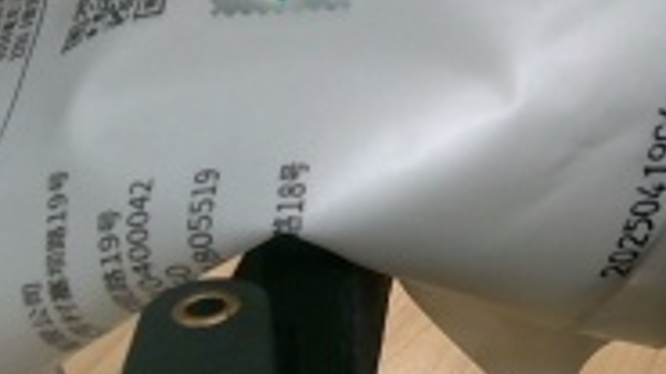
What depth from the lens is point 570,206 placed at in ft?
0.233

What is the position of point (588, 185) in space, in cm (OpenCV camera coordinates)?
(2.4, 0.0, 7.1)

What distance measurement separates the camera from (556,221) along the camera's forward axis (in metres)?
0.072

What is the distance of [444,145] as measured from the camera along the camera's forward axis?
0.069 meters

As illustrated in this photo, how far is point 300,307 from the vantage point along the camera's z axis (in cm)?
7.5

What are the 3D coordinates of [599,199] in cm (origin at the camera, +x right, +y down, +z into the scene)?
(2.5, 0.1, 7.1)

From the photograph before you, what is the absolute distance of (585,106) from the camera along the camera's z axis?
0.068 metres

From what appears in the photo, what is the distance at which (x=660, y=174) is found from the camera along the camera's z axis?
7.1 centimetres

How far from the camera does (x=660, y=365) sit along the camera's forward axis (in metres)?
0.241

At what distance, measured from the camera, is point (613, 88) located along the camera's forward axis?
69mm

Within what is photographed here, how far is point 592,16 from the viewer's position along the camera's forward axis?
6.9 cm
